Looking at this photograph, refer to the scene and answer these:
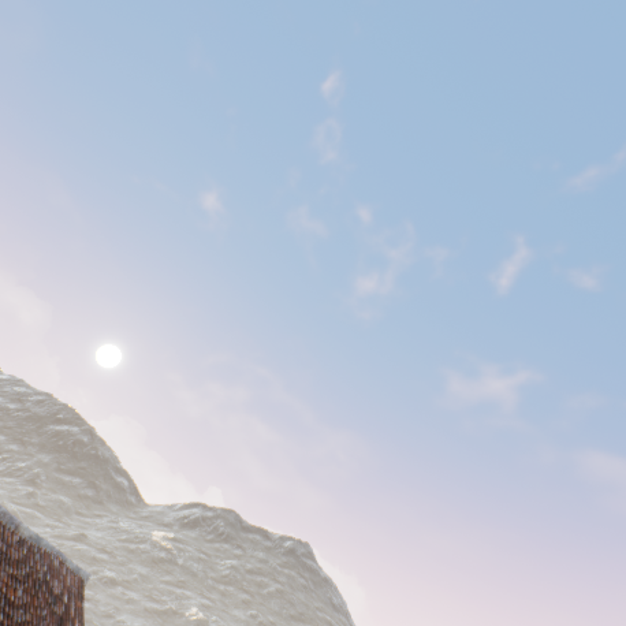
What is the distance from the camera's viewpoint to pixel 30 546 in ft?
32.6

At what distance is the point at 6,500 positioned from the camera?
217ft

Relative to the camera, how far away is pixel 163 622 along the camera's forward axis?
51996mm

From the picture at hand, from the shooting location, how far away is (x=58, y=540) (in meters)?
59.9

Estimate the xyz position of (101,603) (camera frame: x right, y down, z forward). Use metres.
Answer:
(-25.36, 34.91, 47.29)

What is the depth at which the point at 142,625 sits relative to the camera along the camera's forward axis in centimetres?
4725

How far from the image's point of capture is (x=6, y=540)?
8.91 meters

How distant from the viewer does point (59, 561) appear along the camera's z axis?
444 inches

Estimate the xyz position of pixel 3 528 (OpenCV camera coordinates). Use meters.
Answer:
(-6.95, 4.86, 8.91)

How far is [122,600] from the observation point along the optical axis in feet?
168

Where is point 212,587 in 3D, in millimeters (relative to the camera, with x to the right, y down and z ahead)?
(-18461, 50109, 73290)

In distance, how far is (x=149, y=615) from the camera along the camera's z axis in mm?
51084
